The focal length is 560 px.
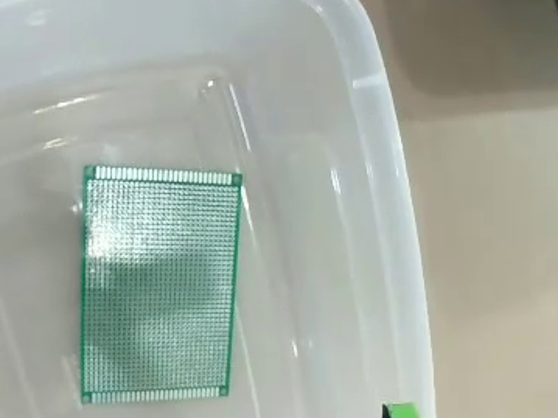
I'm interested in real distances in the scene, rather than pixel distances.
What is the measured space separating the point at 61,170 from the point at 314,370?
0.176 meters

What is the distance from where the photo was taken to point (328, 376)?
29.9 cm

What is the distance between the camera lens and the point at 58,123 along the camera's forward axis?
0.253 m

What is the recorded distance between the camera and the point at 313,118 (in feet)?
0.802

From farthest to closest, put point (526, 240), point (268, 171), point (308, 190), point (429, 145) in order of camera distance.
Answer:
point (526, 240) > point (429, 145) > point (268, 171) > point (308, 190)

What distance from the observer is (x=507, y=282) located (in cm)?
37.8

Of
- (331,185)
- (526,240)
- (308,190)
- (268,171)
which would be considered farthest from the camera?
(526,240)

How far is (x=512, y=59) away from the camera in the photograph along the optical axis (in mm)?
368

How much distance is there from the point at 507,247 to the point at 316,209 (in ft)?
0.599

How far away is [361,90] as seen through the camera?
0.694 ft

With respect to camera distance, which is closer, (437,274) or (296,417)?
(296,417)

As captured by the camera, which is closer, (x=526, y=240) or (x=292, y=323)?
(x=292, y=323)

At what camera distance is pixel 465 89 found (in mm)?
351

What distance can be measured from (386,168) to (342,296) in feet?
0.244

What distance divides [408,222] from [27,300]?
0.179 metres

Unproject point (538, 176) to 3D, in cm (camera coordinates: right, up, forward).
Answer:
(19.0, 2.7, 38.4)

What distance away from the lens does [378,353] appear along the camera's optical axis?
24.7cm

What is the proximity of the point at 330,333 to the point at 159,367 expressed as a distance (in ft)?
0.296

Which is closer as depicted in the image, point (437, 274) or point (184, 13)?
point (184, 13)

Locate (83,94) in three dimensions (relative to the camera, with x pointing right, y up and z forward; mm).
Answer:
(-92, 57, 257)

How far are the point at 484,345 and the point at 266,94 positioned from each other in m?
0.234

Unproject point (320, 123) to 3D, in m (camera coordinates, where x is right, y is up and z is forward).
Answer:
(0.018, 0.037, 0.241)

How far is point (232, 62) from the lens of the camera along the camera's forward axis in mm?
285
